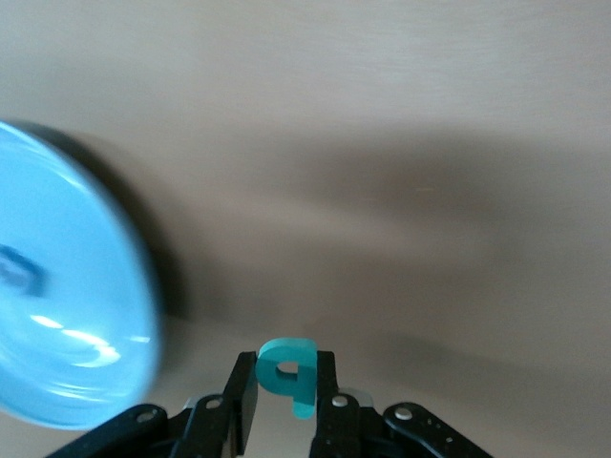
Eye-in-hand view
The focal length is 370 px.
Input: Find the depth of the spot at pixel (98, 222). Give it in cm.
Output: 19.4
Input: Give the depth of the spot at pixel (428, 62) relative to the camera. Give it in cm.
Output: 14.3
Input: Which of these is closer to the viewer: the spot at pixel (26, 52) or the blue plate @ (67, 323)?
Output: spot at pixel (26, 52)
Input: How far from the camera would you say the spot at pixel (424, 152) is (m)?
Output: 0.154
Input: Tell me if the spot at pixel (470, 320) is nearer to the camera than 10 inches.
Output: yes
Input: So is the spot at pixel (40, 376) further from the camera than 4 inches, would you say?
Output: yes
